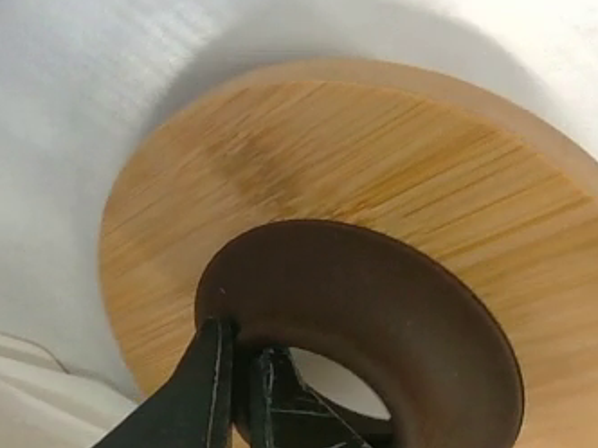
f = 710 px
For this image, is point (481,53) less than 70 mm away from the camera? No
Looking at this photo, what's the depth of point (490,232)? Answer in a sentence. It's 115 mm away.
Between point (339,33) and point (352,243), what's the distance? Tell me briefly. Just about 42 mm.
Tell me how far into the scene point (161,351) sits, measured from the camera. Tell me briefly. Close to 163 mm.
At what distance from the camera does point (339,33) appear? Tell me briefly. About 137 mm.
